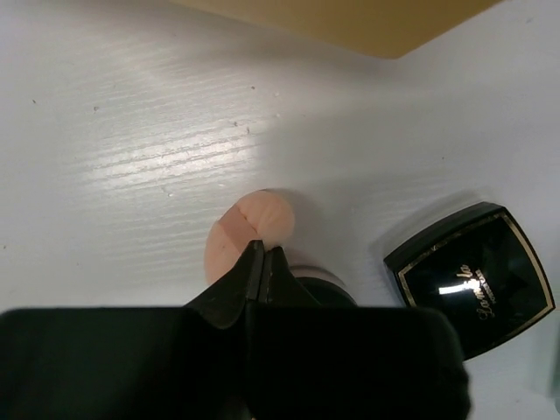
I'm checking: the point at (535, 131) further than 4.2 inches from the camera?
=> yes
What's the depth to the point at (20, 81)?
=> roughly 166 millimetres
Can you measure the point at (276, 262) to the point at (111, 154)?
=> roughly 111 millimetres
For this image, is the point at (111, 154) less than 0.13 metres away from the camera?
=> no
